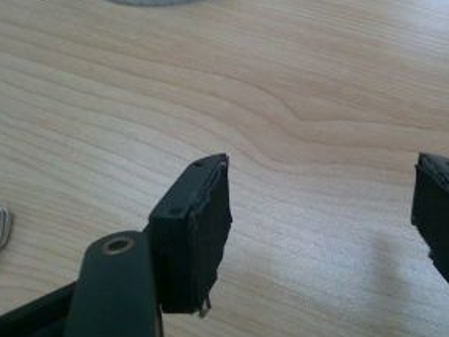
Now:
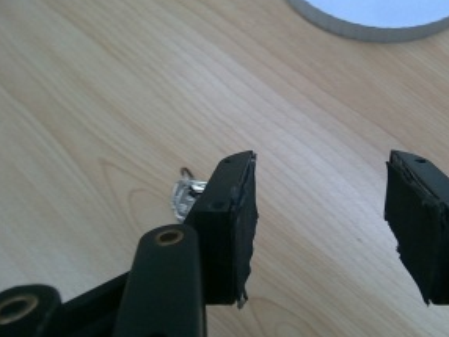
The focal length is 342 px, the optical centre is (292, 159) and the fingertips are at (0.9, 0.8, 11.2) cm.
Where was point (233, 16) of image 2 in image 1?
[28, 21]
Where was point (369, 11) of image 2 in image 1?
out of view
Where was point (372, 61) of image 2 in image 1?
[196, 17]
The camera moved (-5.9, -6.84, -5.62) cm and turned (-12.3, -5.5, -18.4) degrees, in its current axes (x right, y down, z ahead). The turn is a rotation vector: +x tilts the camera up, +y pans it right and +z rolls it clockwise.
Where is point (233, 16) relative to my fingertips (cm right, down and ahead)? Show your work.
Match in image 1: (28, 21)
Lens distortion: small
Without the rotation = (28, 21) rotated by (12.3, 5.5, 18.4) degrees = (115, -142)
Parallax in y = -142 − 16 = -158 px
Pixels from centre = -142 − 159 = -301 px
Depth = (focal length × move down − pixels from centre × move ahead) / parallax = (342 × (-6.84) − (-301) × (-5.62)) / (-158) = (-2339.28 − 1691.62) / (-158) = -4030.9 / (-158) = 25.5 cm
Right of the camera = (x − centre x) × depth / focal length = (233 − 292) × 25.5 / 342 = -4.4 cm
Down from the camera = (y − centre y) × depth / focal length = (16 − 159) × 25.5 / 342 = -10.7 cm
From the fingertips = (right, down, depth) − fingertips = (-4.4, -10.7, 25.5) − (0.9, 0.8, 11.2) = (-5.3, -11.5, 14.3) cm
Between the fingers? no
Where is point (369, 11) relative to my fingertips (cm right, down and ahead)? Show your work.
Match in image 1: out of view, so can't triangulate
Estimated depth ≈ 23.4 cm
Right of the camera = (x − centre x) × depth / focal length = (369 − 292) × 23.4 / 342 = 5.3 cm
Down from the camera = (y − centre y) × depth / focal length = (11 − 159) × 23.4 / 342 = -10.1 cm
From the fingertips = (right, down, depth) − fingertips = (5.3, -10.1, 23.4) − (0.9, 0.8, 11.2) = (4.4, -10.9, 12.2) cm
Between the fingers? no
